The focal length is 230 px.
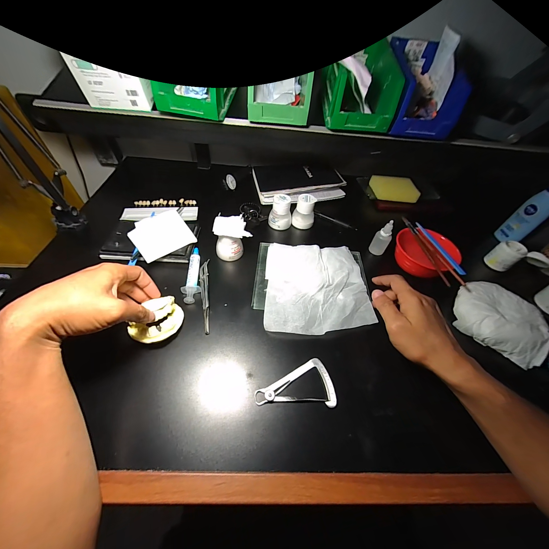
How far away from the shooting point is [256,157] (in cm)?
66.4

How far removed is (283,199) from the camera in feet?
1.54

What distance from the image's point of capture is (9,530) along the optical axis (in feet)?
0.55

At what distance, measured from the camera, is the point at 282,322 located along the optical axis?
354 mm

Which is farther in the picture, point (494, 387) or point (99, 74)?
point (99, 74)

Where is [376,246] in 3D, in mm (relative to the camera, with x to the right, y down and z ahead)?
(207, -57, 476)

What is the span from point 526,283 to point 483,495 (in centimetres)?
42.1

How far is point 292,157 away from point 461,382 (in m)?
0.62

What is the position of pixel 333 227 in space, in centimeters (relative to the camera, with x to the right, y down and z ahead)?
(13.2, -10.5, 52.3)

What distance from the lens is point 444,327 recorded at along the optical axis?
11.64 inches

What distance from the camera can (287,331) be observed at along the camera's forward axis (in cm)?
34.7

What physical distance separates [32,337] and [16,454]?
3.43 inches

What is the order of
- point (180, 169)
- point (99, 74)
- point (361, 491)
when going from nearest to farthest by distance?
point (361, 491), point (99, 74), point (180, 169)

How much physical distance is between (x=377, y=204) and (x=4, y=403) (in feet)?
2.27

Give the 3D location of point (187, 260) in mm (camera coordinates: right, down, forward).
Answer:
(-157, -25, 420)

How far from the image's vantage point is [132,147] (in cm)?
64.6

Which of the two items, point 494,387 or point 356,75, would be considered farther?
point 356,75

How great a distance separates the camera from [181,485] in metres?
0.23

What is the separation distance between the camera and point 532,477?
0.770 feet

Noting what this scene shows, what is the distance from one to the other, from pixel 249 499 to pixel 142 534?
1.239ft

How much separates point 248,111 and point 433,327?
1.371 feet

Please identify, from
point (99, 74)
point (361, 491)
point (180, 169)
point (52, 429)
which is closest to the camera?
point (52, 429)

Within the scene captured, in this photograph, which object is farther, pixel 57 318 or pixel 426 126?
pixel 426 126
